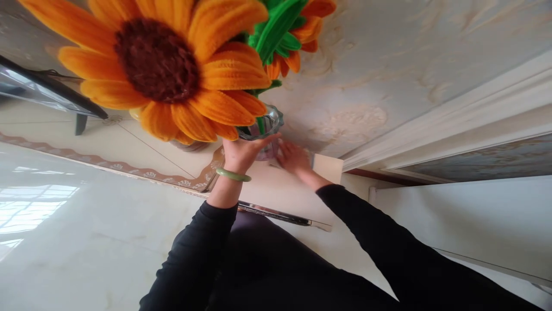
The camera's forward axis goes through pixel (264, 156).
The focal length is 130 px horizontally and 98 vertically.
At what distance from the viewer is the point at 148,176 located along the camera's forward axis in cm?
32.4

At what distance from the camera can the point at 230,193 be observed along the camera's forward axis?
23.2cm

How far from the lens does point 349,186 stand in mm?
849

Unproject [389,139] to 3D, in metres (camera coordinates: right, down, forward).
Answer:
(0.454, -0.083, 0.488)

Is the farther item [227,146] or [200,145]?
[200,145]

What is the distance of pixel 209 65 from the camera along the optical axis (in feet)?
0.323

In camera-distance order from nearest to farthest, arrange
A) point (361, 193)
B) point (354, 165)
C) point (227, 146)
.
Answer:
point (227, 146)
point (354, 165)
point (361, 193)

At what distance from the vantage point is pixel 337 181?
0.494 m

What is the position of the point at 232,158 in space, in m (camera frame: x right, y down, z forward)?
(-0.054, 0.003, 0.229)

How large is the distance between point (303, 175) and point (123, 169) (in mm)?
491

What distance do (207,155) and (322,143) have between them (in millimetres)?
511

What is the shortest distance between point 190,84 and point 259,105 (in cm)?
6.0

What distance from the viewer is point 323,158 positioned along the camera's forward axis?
0.518m

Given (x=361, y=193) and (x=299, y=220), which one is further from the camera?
(x=361, y=193)

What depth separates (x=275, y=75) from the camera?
0.259 m

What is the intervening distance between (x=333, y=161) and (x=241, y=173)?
16.40 inches

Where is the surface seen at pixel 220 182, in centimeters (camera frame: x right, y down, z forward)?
(-7.8, 5.9, 23.4)

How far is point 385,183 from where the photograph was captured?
35.83 inches

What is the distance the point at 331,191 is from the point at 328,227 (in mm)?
166

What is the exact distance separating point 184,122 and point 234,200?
195mm

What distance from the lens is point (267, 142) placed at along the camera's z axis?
232 millimetres

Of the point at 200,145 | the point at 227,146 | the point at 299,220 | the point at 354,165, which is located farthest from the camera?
the point at 354,165
